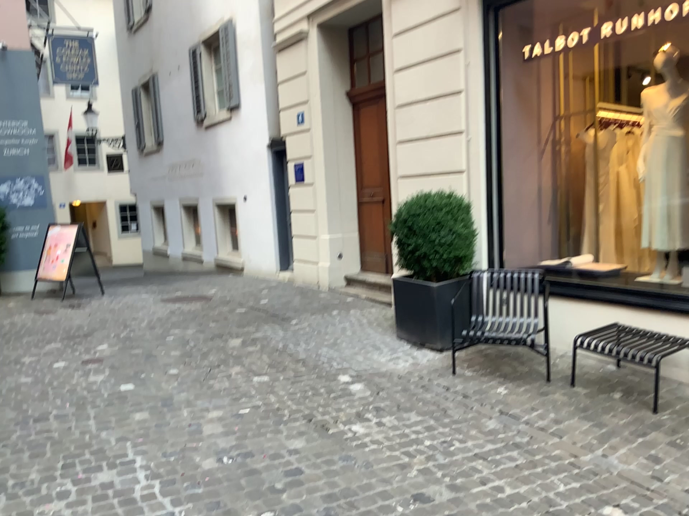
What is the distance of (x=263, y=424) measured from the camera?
3.71 metres

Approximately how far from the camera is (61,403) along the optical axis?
4.05 metres

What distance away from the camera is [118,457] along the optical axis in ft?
10.4

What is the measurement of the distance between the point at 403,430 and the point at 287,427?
0.75 m

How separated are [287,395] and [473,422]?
1377 mm

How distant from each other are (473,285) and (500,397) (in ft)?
3.45

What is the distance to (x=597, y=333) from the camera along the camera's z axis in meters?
4.49

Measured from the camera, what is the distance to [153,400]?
412 centimetres

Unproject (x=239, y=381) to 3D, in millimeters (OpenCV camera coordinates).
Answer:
(-799, 996, 4605)

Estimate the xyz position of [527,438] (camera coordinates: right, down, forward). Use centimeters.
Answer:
(118, 112, 356)

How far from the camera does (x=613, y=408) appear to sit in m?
3.95

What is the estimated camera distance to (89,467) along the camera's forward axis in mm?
3045

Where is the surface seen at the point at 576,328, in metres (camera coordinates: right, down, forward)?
(2.06, 0.60, 4.95)

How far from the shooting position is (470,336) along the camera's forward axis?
16.2 feet

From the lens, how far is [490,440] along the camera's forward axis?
352cm
